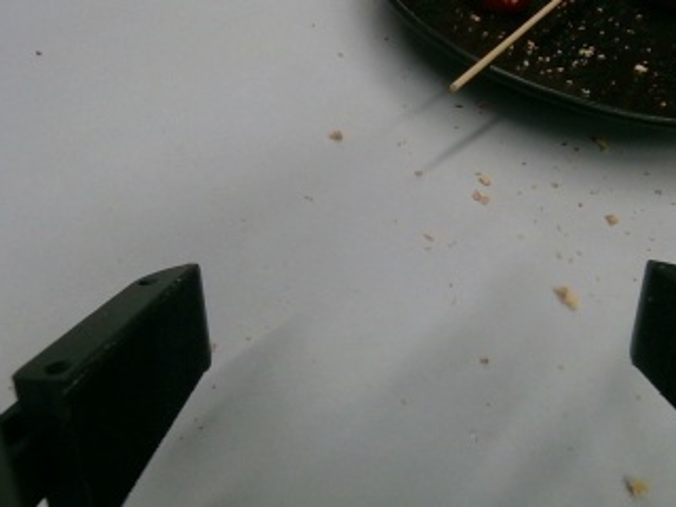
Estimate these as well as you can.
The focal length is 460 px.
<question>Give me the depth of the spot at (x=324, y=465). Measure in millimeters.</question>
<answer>105 millimeters</answer>
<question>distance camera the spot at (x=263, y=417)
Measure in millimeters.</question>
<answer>111 millimeters</answer>
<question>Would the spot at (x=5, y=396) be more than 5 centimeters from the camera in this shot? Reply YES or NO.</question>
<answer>YES</answer>
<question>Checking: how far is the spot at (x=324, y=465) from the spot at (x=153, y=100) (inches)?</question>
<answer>5.5 inches</answer>
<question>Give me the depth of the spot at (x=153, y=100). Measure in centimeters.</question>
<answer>17.1 centimeters</answer>
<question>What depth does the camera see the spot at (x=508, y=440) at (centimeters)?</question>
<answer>10.7 centimeters</answer>
